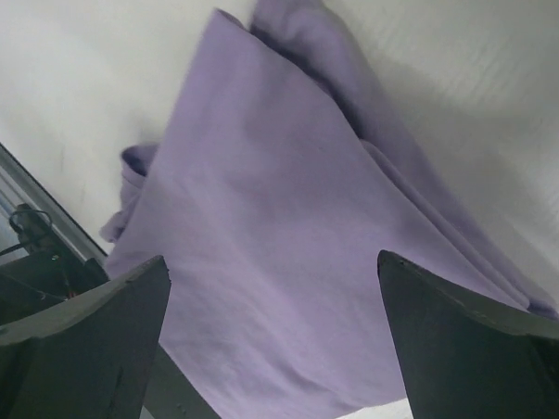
If you measured straight from the lilac t-shirt near [285, 241] to the spot at [297, 19] with a ruler, what would you get? No need to be exact. -> 12 centimeters
So how far is the spot at [250, 387] from the spot at [437, 323]? No need to be exact. -> 23 centimeters
need distance the spot at [183, 146] to the spot at [476, 309]
No need to be exact. -> 21 centimeters
Compute the norm of the vector from the spot at [548, 126] to the spot at [529, 413]. No need to be exact. -> 13 centimeters
What distance is the lilac t-shirt near [285, 241] from the camera at? No need to be exact. -> 22 centimeters
quick q: the spot at [183, 146] under 31 centimeters from the cam? Return a boolean. -> true
how far away is the spot at [548, 126] from the camera in this shot
No need to be exact. -> 15 centimeters
